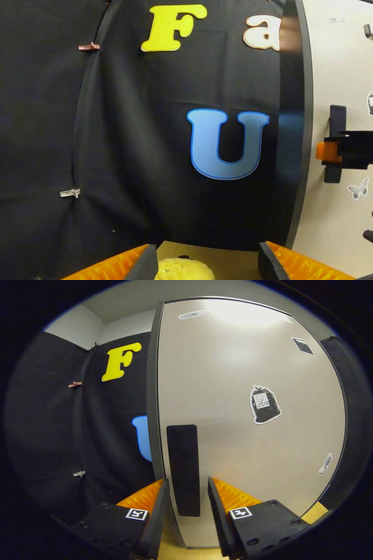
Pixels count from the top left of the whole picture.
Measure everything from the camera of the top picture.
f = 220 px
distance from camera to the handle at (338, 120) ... 29.8cm
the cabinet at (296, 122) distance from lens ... 41.5cm
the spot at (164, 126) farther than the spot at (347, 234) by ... 62.2cm
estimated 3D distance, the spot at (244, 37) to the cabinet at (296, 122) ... 69.0cm
